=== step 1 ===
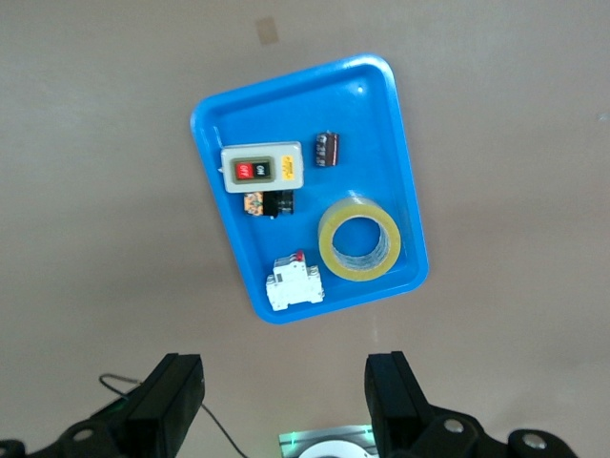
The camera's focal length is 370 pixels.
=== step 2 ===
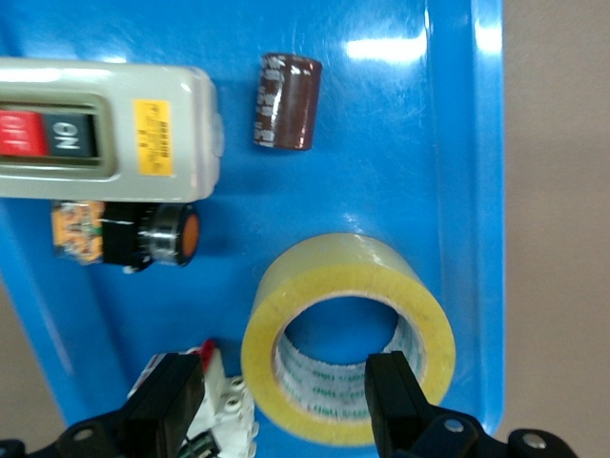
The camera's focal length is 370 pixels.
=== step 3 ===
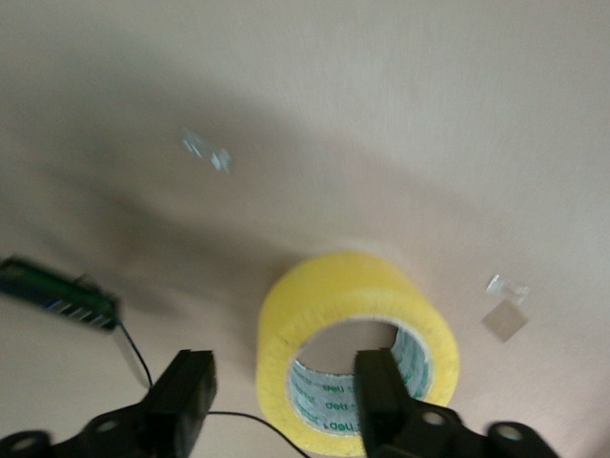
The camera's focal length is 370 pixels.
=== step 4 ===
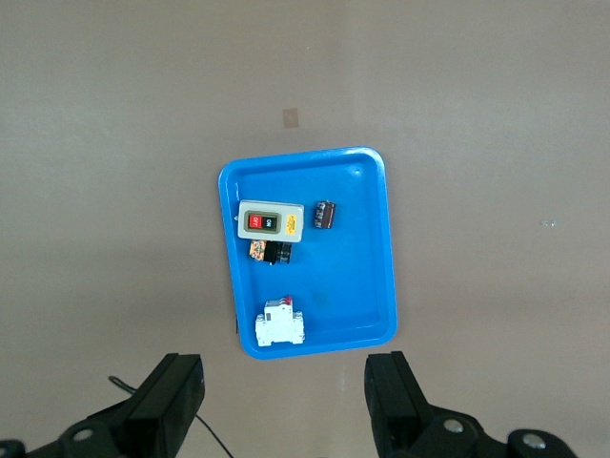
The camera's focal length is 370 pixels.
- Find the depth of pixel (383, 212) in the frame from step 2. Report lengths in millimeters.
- Somewhere near 216 millimetres.
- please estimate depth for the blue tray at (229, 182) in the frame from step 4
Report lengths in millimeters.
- The camera is 579 millimetres from the blue tray at (229, 182) in the frame from step 4.
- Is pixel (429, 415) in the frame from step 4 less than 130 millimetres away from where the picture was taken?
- nope
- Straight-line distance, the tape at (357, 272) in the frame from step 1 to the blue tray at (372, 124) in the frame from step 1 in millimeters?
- I get 202 millimetres.
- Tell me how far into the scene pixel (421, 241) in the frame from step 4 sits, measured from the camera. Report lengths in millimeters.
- Pixel (421, 241) in the frame from step 4 sits about 630 millimetres away.
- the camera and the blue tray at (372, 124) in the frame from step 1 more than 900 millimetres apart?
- nope
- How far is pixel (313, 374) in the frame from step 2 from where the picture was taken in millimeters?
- It's roughly 230 millimetres from the lens.
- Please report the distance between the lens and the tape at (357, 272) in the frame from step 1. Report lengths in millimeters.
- Roughly 513 millimetres.
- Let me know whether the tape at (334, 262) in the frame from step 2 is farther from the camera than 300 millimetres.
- nope
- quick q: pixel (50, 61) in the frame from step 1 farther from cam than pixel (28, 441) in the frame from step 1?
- nope
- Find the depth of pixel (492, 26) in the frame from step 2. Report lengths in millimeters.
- 164 millimetres, roughly.
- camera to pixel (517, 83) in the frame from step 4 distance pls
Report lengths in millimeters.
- The camera is 599 millimetres from pixel (517, 83) in the frame from step 4.
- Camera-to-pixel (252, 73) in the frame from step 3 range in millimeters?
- The depth is 184 millimetres.
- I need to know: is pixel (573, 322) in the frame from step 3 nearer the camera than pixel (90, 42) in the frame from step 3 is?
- nope
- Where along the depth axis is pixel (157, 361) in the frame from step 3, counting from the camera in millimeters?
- Looks like 235 millimetres.
